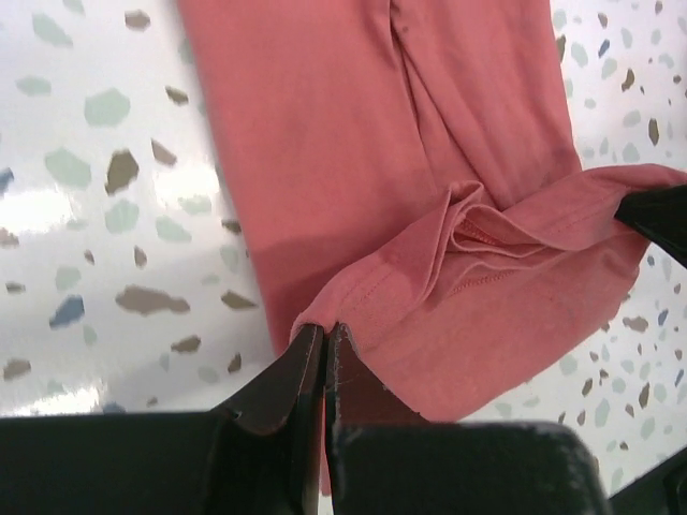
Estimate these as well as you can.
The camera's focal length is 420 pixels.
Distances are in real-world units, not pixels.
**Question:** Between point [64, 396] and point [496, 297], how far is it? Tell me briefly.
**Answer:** The straight-line distance between point [496, 297] and point [64, 396] is 21.2 centimetres.

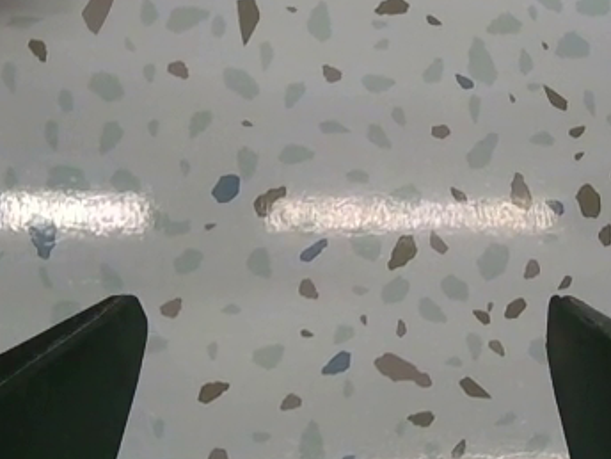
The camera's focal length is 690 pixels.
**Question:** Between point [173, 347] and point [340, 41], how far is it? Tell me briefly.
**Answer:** The straight-line distance between point [340, 41] and point [173, 347] is 17.8 centimetres.

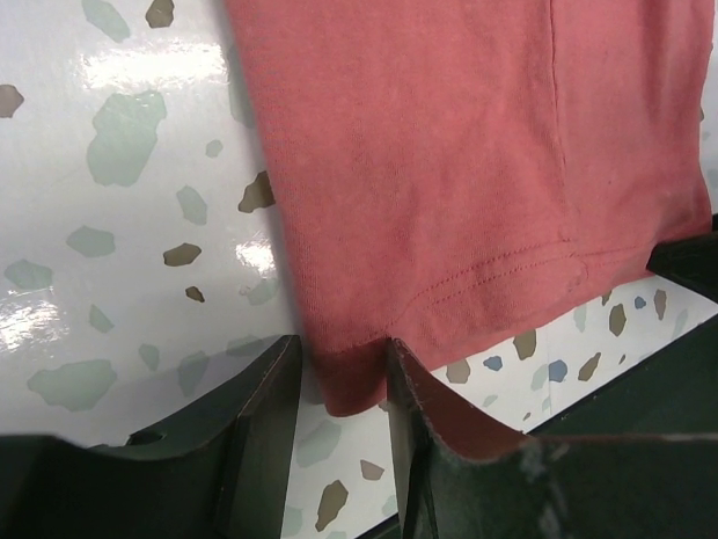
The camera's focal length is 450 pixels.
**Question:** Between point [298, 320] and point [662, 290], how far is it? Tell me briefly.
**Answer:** The straight-line distance between point [662, 290] and point [298, 320] is 22.4 centimetres.

